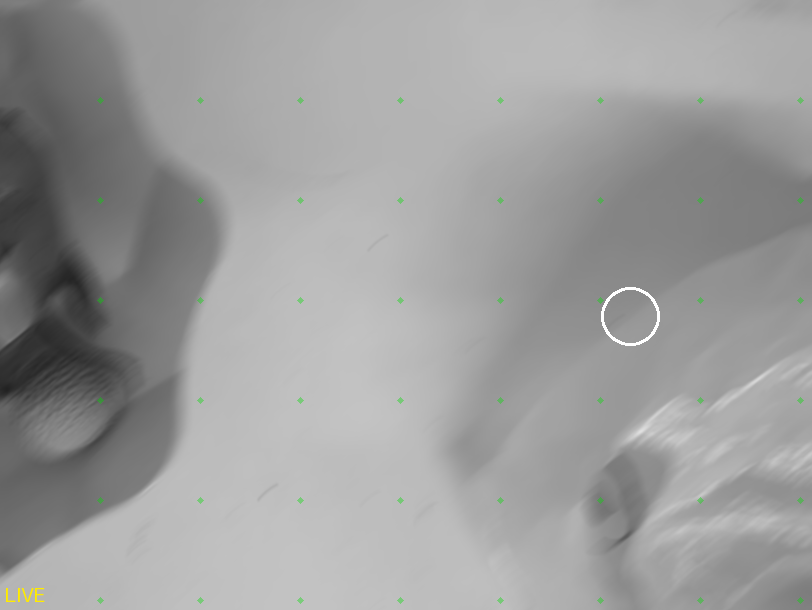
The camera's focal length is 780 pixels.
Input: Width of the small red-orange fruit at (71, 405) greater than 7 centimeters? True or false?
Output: False.
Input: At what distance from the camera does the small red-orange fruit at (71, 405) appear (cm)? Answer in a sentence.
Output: The small red-orange fruit at (71, 405) appears at a camera distance of 29.2 centimeters.
